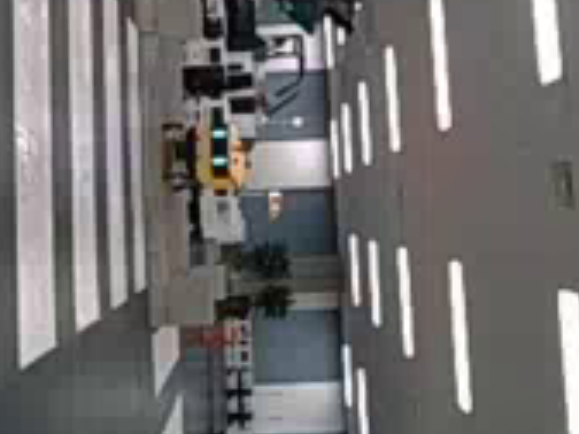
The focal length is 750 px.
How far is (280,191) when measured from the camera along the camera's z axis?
10763mm

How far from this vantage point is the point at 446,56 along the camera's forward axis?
652.0cm

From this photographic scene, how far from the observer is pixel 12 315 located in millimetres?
2982

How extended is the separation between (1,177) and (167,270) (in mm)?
4084

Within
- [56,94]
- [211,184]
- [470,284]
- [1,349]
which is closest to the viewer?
[1,349]

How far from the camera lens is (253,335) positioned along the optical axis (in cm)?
1115.8

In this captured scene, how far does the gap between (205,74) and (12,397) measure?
6441mm

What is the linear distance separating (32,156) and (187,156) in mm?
3952

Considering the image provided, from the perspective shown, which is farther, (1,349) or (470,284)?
(470,284)

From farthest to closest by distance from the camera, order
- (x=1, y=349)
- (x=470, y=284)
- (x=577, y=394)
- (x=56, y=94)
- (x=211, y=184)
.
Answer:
(x=211, y=184)
(x=470, y=284)
(x=577, y=394)
(x=56, y=94)
(x=1, y=349)

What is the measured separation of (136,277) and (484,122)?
289.4cm

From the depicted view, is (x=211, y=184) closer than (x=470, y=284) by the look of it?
No

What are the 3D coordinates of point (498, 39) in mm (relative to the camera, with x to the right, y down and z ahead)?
(1424, -1225, 5143)

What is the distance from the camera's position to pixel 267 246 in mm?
10736

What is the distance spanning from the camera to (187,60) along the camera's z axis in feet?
29.428

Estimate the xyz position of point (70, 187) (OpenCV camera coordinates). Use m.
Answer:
(-1.169, -0.157, 3.924)

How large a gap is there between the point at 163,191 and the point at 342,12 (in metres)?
2.359

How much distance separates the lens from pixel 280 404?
11101mm

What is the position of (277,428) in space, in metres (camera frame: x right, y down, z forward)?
(-0.201, 3.006, 11.083)

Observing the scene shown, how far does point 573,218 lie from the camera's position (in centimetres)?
413.9

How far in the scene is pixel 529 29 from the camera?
456.2cm

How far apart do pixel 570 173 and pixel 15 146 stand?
9.451 ft

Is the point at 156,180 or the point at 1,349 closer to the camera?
the point at 1,349
